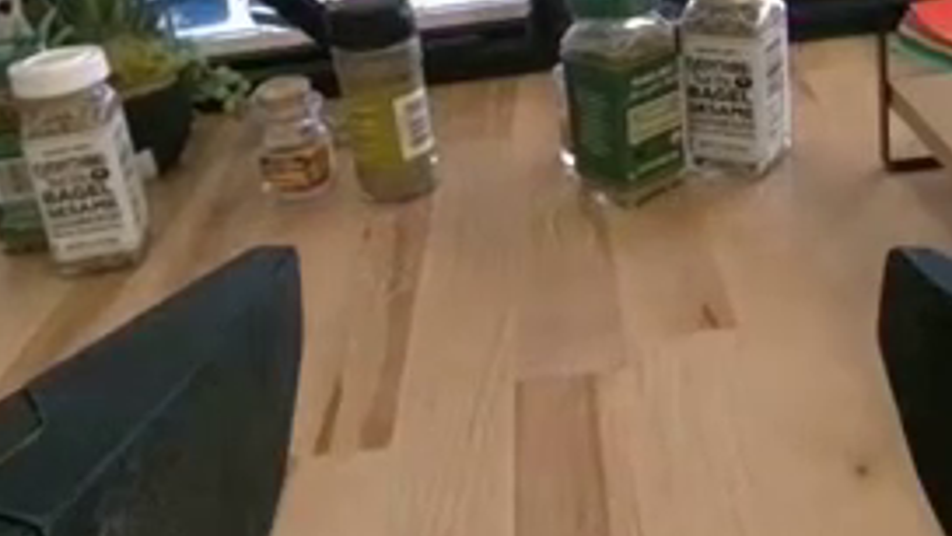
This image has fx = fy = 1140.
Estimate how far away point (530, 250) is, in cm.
52.7
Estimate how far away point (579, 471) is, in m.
0.38
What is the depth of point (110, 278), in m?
0.56
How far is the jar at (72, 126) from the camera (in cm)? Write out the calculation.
Physical size ~ 11.1 cm
Opposite edges: (53, 50), (107, 267)
Size in pixels = sqrt((107 - 53)**2 + (267 - 50)**2) = 224 px
Distance = focal length * physical size / size in pixels = 1140 * 11.1 / 224 = 56.5 cm
